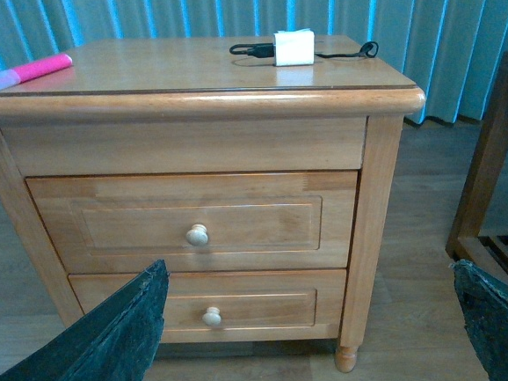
[request] Report the longest visible dimension of the drawer at x=267, y=221. Tell me briefly.
[reply] I'd guess 37.3 centimetres.
[request] Please determine how far apart the pink marker at x=21, y=74 and the drawer at x=267, y=221 are. Tell me briefly.
[reply] That's roughly 31.7 centimetres.
